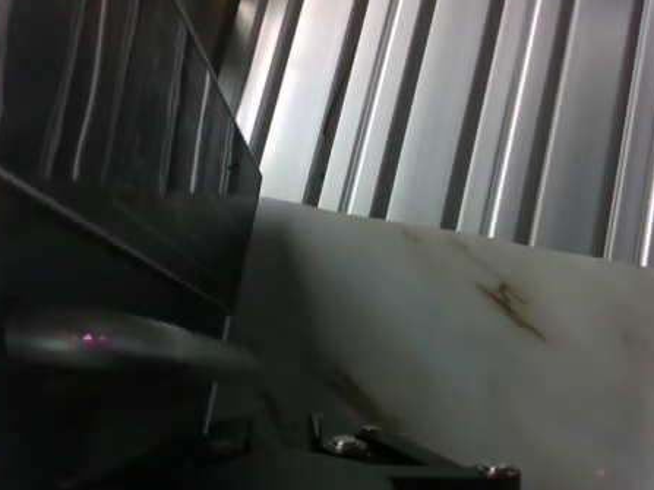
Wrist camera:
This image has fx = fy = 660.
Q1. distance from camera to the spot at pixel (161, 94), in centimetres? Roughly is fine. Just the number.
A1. 20

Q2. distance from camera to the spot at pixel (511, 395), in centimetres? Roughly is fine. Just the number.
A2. 35

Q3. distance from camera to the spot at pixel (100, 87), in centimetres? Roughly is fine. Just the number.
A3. 16

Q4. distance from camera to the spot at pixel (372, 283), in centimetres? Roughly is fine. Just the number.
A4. 37

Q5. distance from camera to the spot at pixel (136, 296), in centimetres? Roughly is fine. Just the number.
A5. 21

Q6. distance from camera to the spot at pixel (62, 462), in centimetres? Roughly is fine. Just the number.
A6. 17

